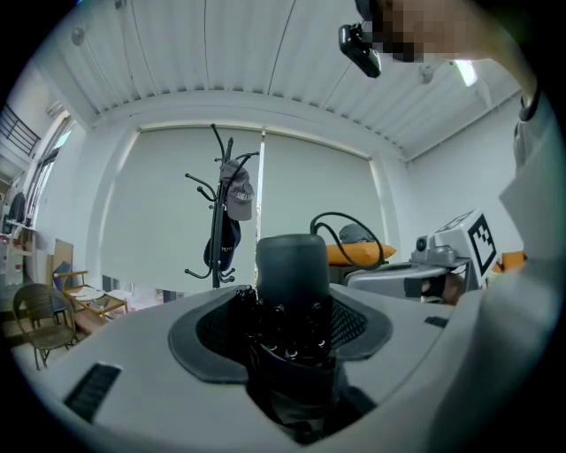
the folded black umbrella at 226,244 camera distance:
0.580m
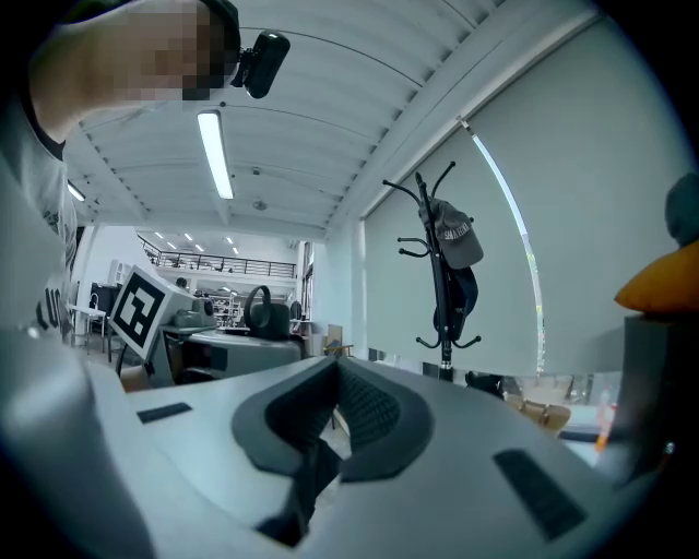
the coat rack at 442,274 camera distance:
0.504m
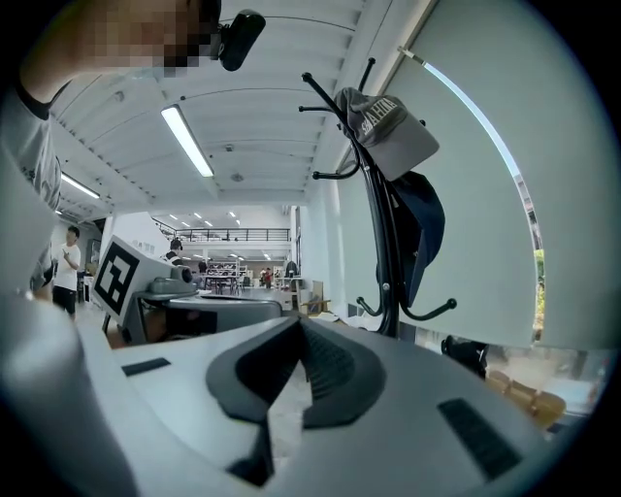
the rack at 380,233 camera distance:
0.259m
